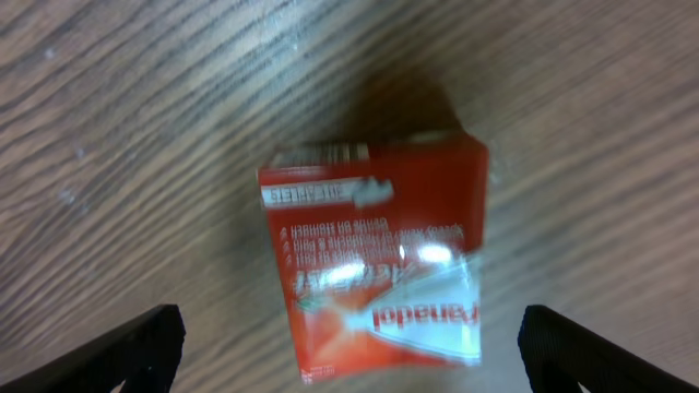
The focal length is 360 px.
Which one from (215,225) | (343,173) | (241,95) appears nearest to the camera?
(343,173)

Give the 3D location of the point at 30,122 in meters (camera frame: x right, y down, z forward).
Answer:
(-0.114, -0.026, 0.127)

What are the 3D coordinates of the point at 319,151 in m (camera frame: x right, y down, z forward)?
(-0.009, -0.015, 0.124)

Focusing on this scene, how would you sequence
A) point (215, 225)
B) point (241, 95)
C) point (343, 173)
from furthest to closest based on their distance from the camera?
point (215, 225), point (241, 95), point (343, 173)

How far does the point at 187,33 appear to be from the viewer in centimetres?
11.6

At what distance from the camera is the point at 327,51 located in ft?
0.389

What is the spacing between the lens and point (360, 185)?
0.104 metres

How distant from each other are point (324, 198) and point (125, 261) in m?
0.103

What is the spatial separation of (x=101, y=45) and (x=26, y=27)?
0.023 metres

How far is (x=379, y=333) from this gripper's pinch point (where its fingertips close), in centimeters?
3.1

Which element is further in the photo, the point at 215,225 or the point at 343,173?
the point at 215,225

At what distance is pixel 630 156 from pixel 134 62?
0.184m

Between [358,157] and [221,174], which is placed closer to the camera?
[358,157]

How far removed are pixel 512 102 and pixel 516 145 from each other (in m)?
0.017

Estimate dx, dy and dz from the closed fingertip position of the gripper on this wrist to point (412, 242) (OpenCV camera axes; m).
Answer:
(0.020, -0.020, 0.014)

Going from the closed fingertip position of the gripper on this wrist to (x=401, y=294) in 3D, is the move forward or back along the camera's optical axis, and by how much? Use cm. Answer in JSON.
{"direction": "forward", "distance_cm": 1.9}

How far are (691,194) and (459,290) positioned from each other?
0.362 ft

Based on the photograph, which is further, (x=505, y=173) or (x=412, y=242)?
(x=505, y=173)

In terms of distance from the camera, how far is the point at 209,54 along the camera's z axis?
0.389 ft

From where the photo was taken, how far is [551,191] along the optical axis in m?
0.140

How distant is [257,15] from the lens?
114mm

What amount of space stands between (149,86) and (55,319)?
123mm

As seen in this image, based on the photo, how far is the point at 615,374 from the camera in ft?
0.200

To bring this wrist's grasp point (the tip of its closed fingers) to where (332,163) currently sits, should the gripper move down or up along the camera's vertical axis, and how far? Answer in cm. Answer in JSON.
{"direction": "up", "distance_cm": 4.4}

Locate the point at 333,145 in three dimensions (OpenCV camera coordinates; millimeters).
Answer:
(-5, -18, 129)

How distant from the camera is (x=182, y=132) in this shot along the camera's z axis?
0.129 metres

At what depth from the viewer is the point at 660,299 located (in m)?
0.162
